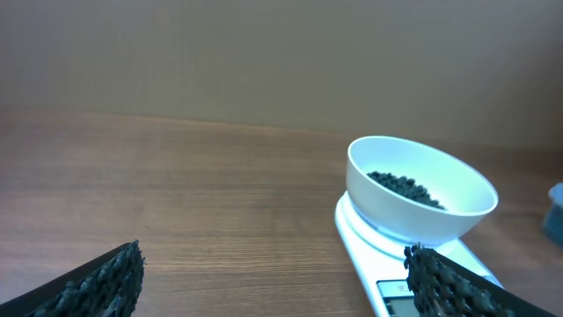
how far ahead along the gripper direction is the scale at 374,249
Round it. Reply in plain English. About 7 in.
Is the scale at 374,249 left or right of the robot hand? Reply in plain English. I'd say right.
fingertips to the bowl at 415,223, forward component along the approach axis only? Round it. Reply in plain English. Around 6 in forward.
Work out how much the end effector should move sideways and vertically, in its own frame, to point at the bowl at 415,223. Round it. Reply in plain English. Go 5 in right and 4 in down.
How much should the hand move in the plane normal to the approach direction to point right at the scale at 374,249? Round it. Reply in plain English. Go 4 in right and 6 in down.
